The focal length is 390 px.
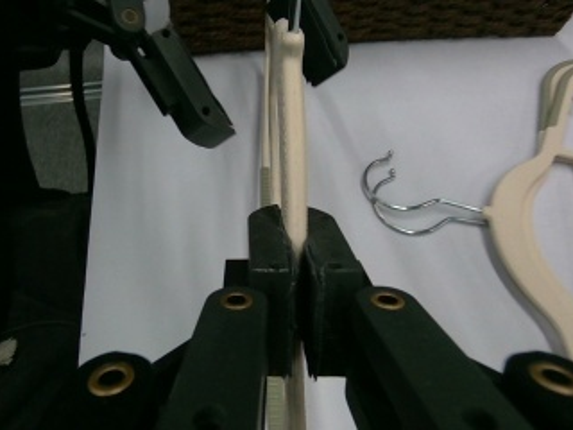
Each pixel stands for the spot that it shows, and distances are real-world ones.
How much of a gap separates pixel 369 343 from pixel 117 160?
244mm

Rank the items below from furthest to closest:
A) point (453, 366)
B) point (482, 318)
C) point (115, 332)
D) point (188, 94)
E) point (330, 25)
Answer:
point (482, 318) > point (115, 332) > point (330, 25) > point (188, 94) > point (453, 366)

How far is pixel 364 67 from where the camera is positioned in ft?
1.150

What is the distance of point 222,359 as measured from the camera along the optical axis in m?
0.056

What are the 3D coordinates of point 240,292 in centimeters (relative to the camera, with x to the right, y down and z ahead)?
(-0.9, 1.5, 7.4)

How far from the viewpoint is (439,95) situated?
336 mm

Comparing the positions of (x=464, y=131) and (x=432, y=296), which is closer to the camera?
(x=432, y=296)

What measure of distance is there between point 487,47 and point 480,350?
30.3 cm

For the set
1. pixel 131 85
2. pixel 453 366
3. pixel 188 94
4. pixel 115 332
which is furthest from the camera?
pixel 131 85

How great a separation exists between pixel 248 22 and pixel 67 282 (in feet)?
0.897

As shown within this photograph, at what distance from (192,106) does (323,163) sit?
0.162 metres

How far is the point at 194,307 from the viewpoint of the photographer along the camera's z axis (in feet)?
0.680

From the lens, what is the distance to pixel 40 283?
321 mm

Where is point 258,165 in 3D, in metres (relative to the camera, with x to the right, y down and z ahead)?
(-0.020, -0.034, 0.271)

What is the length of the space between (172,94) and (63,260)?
0.276m

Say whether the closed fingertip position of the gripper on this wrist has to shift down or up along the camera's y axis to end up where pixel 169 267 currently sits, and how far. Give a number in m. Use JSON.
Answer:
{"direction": "down", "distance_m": 0.024}

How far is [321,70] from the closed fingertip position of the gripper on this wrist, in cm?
7.9

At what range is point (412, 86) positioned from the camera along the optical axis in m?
0.340

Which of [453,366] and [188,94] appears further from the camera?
[188,94]

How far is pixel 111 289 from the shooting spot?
0.682ft

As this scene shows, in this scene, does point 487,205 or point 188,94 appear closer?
point 188,94

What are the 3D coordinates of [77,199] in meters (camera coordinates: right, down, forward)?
(-0.222, -0.016, 0.396)

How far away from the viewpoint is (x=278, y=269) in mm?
79

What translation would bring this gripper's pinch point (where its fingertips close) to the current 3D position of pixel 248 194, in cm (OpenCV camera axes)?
(-2.5, -2.0, 14.3)

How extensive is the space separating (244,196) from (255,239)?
0.167m

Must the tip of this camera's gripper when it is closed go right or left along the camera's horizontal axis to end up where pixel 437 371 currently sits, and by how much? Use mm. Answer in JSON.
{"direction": "right", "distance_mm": 22}

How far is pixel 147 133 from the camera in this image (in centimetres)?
28.0
